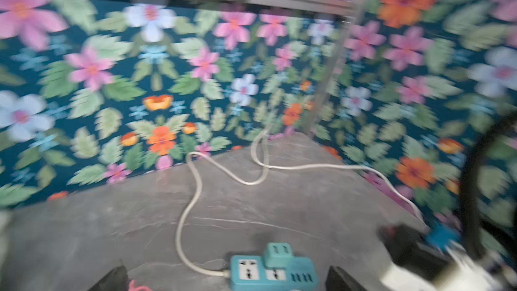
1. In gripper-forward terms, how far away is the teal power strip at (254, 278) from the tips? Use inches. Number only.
6.9
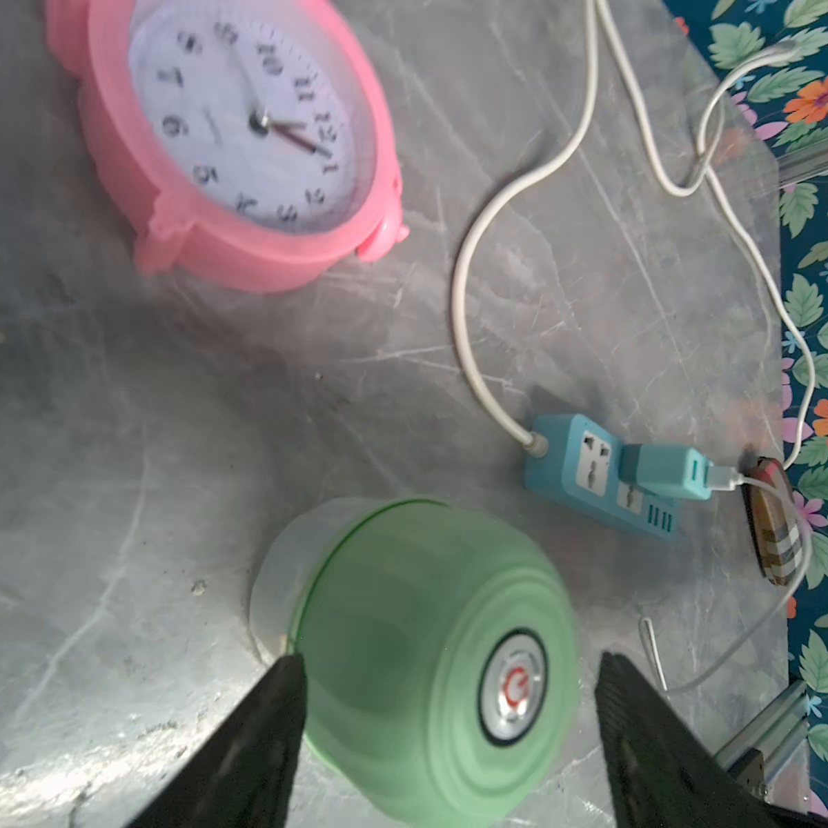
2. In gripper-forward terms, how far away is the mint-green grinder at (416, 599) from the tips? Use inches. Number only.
1.0
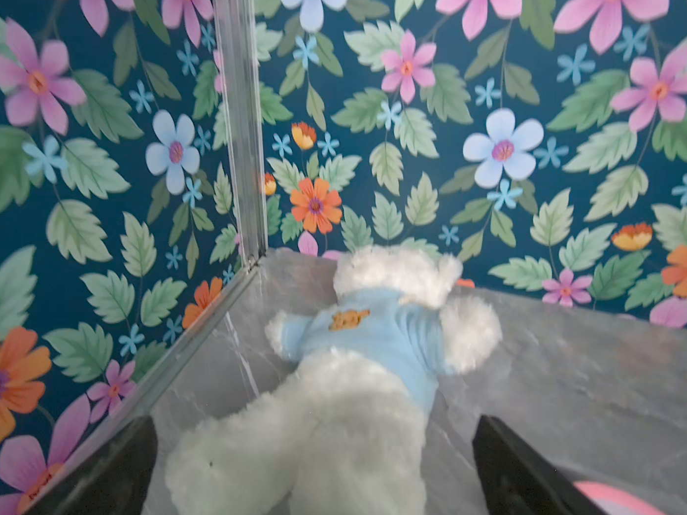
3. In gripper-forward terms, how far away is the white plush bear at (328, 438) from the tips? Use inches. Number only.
1.7
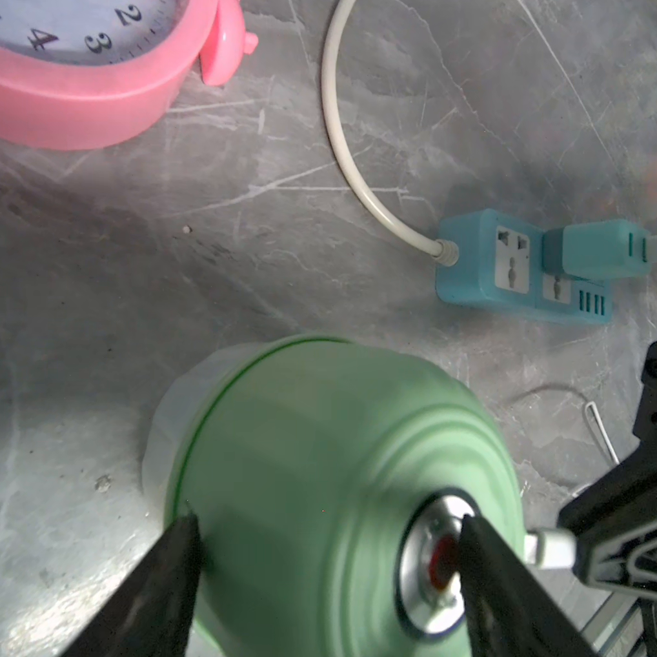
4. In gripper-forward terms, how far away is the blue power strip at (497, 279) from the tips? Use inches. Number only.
6.4
